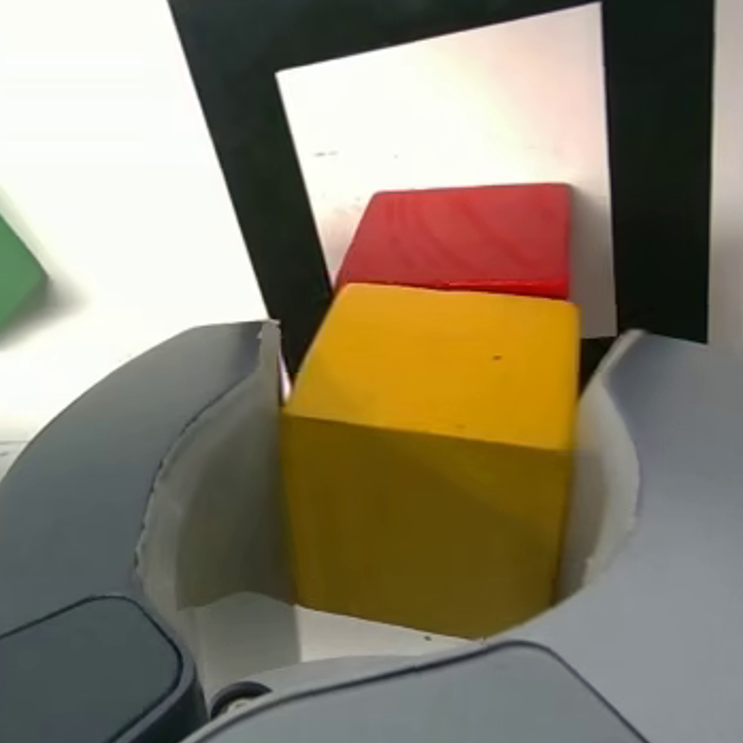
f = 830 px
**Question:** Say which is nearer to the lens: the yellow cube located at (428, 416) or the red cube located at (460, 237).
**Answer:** yellow cube

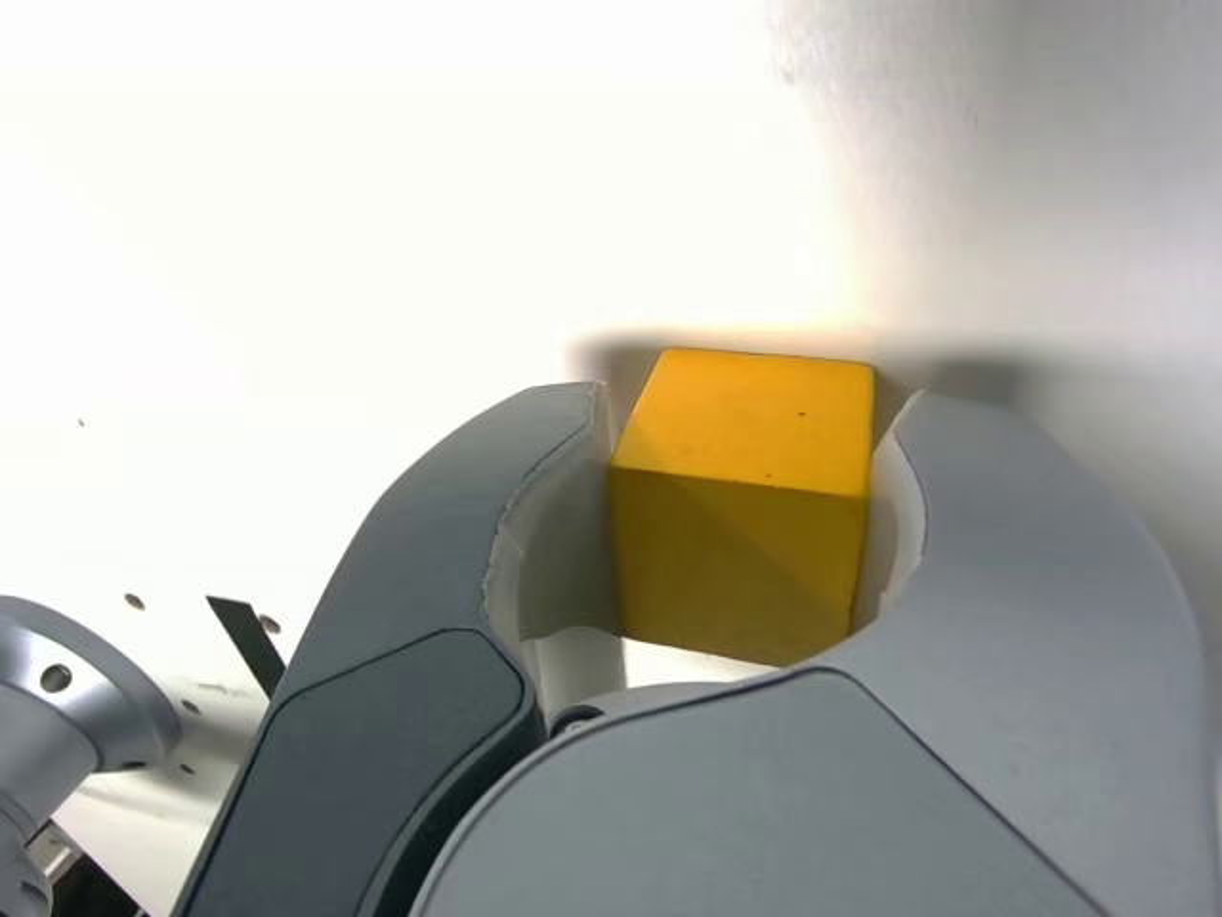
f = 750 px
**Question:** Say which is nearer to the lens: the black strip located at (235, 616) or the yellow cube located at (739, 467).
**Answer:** yellow cube

